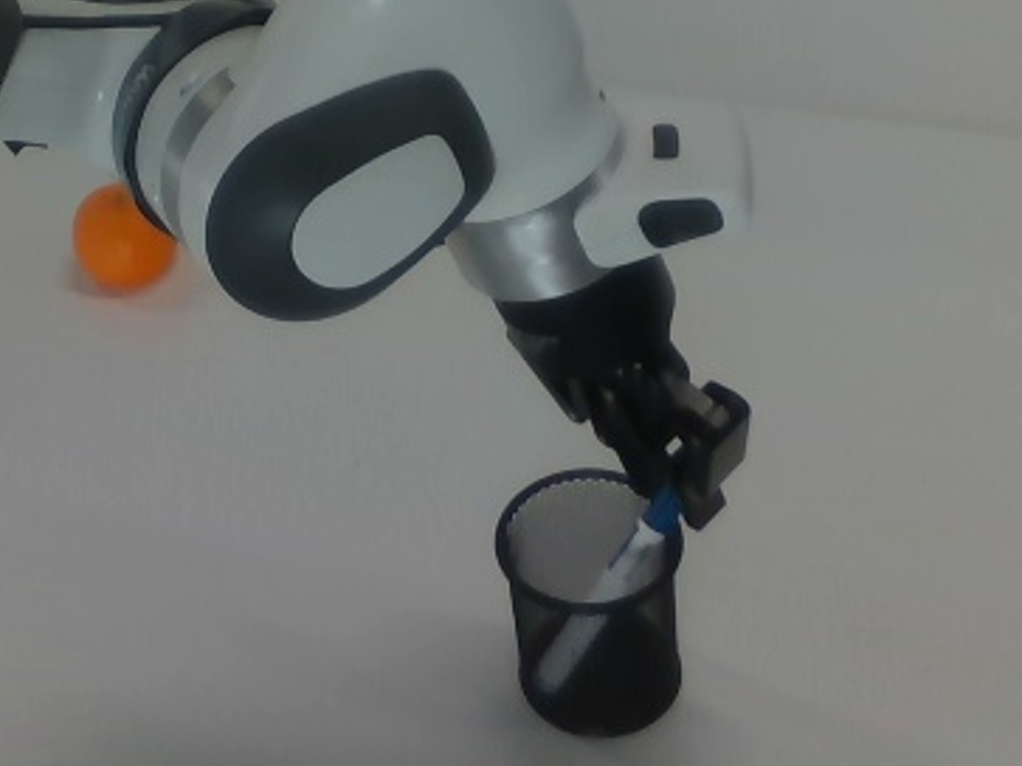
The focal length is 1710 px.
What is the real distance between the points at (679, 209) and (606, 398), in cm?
12.1
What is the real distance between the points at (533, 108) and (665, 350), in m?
0.151
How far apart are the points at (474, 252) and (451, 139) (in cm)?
8.6
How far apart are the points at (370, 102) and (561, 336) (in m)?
0.164
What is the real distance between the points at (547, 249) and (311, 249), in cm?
11.5
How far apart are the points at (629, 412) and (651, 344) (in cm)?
4.5
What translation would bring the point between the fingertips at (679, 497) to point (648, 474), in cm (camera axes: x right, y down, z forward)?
-1.3, -0.9, 1.0
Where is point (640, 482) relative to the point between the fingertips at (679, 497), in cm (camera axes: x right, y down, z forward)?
-1.8, -0.5, 0.8
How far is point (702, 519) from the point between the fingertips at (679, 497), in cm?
2.6
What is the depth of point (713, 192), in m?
0.662
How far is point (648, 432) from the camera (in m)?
0.758
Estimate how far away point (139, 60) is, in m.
0.677
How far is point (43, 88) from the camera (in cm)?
67.4
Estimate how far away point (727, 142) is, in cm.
68.0
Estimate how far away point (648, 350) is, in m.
0.723
